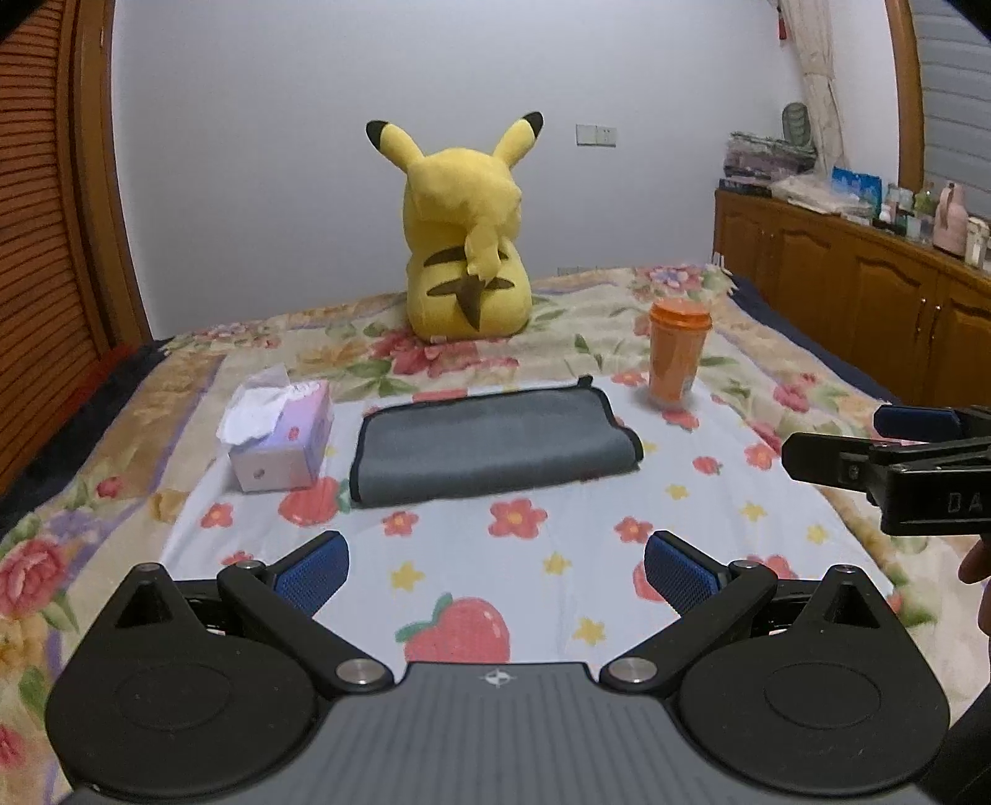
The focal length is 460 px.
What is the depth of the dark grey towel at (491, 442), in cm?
49.9
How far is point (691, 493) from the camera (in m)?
0.42
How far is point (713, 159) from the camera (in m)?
1.58
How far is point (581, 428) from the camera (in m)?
0.50
